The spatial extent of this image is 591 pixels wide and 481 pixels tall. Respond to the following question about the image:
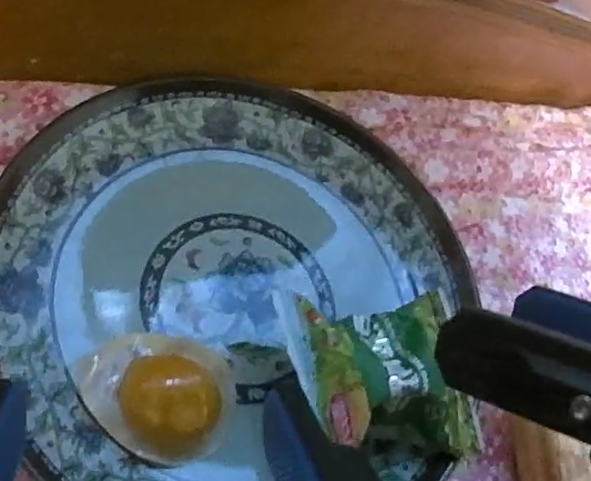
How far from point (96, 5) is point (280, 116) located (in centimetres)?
8.5

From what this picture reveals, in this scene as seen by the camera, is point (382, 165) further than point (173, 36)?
Yes

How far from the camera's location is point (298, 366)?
15.5cm

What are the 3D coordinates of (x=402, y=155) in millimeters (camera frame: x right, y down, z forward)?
(48, -36, 238)

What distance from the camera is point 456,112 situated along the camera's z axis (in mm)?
265

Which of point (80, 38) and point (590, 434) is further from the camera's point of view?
point (80, 38)

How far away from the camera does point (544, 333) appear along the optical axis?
0.354 feet

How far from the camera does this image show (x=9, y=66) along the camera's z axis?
0.17 metres

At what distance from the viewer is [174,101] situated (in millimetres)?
204

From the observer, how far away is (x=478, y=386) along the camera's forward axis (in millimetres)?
115

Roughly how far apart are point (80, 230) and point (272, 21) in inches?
4.17

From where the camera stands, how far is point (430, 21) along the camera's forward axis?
9.05 inches

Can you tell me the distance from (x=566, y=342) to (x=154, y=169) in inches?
5.84

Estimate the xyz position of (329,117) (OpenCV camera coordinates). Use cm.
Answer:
(1.5, -5.0, 22.4)

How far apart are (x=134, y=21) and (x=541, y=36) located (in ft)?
0.70

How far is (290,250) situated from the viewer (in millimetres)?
202

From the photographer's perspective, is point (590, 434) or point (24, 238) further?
point (24, 238)

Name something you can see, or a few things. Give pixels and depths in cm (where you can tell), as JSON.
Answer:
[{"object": "round clear-wrapped orange jelly cup", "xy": [168, 402]}, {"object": "round blue-and-white patterned ceramic plate", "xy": [17, 285], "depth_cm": 15.1}, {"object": "green crinkled snack packet", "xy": [382, 379], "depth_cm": 14.8}]
